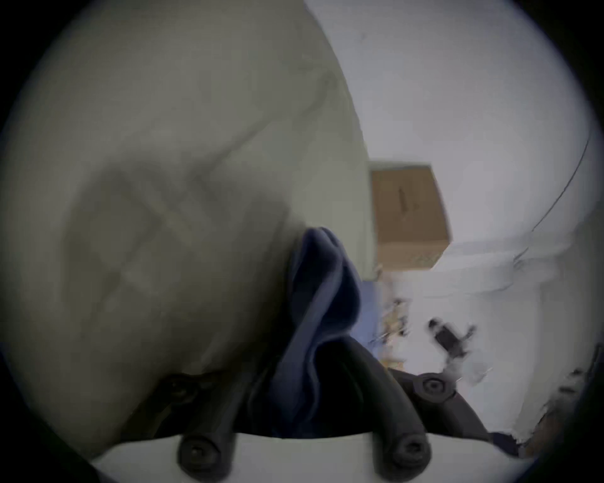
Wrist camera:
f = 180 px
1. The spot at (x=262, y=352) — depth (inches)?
Looks like 2.8 inches.
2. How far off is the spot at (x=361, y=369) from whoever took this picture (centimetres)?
Its depth is about 5.5 centimetres.
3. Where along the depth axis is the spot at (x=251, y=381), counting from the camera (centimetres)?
Looks like 5.5 centimetres.
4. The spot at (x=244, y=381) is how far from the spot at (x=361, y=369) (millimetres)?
Roughly 45 millimetres.
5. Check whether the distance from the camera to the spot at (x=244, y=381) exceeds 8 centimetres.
no
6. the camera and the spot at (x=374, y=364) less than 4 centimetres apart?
no
